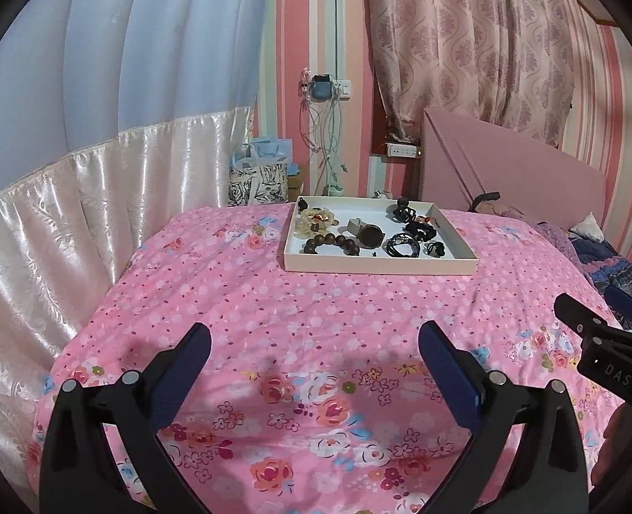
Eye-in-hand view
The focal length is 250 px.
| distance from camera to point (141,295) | 32.9 centimeters. |
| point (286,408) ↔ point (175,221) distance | 49.2 centimeters. |
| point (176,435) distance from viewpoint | 17.4 centimeters. |
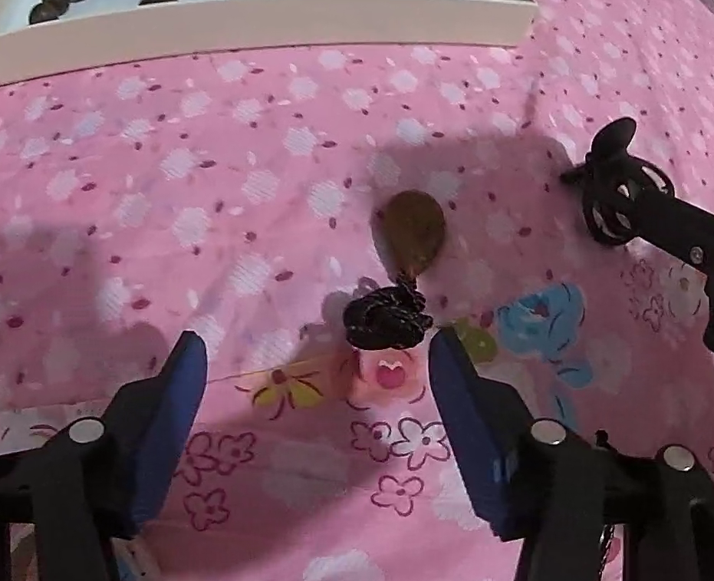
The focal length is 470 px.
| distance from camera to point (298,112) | 20.5 centimeters. |
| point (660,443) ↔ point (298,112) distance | 21.5 centimeters. |
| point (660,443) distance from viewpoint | 15.8 centimeters. |
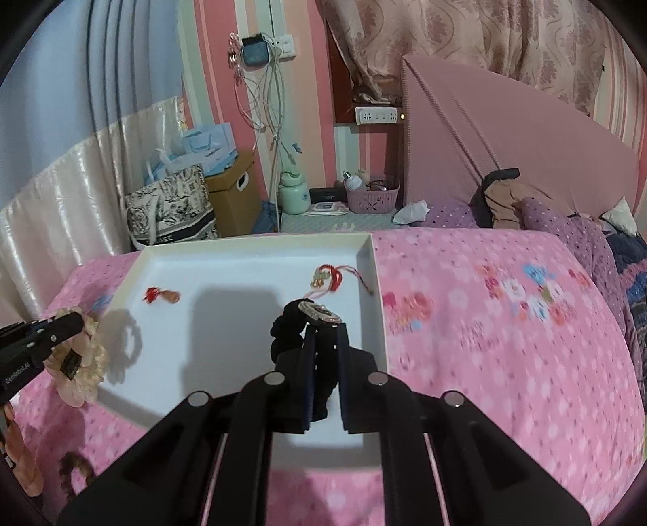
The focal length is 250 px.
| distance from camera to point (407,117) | 65.9 centimeters. |
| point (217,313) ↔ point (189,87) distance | 89.9 centimeters. |
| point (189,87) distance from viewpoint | 65.1 centimeters. |
